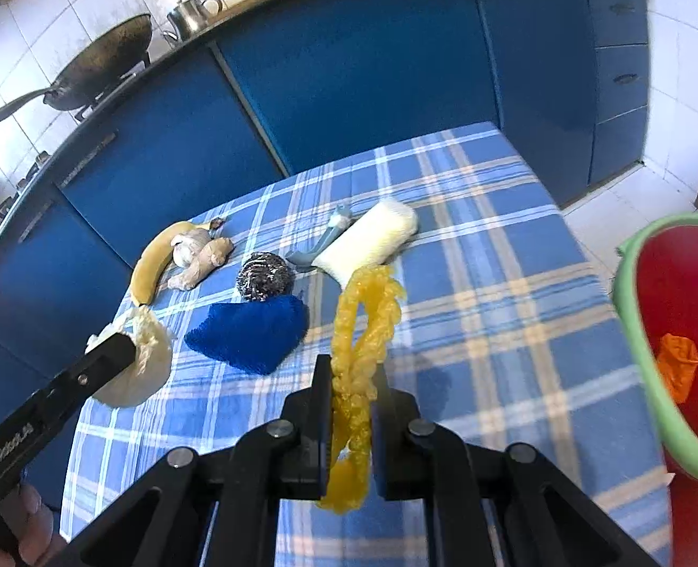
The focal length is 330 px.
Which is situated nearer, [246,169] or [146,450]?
[146,450]

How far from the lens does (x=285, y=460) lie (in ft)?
0.230

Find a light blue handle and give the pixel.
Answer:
(322, 246)

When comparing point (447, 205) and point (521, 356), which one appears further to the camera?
point (447, 205)

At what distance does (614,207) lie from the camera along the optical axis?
31.29 inches

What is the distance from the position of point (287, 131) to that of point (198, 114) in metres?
0.156

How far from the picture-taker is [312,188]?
376mm

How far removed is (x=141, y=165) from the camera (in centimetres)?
45.2

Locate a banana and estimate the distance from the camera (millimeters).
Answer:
(155, 265), 386 millimeters

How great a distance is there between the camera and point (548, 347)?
170 millimetres

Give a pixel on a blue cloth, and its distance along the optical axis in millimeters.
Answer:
(251, 334), 222 millimeters

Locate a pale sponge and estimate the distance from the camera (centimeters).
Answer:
(371, 241), 25.1 centimeters

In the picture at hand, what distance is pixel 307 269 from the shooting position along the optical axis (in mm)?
291

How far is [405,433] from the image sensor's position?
3.04 inches

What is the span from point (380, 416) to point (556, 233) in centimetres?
21.6

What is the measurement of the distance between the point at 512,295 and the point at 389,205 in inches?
4.93

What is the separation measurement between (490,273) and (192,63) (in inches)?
19.70

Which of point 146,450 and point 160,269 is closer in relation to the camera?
point 146,450

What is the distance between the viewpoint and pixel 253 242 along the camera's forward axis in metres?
0.348

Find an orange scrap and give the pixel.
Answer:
(678, 363)

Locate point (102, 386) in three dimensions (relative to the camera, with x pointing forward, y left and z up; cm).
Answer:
(12.6, 12.6, -5.3)

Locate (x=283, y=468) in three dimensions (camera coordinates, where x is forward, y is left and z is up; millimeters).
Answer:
(68, 16, -44)

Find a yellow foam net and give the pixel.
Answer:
[360,334]
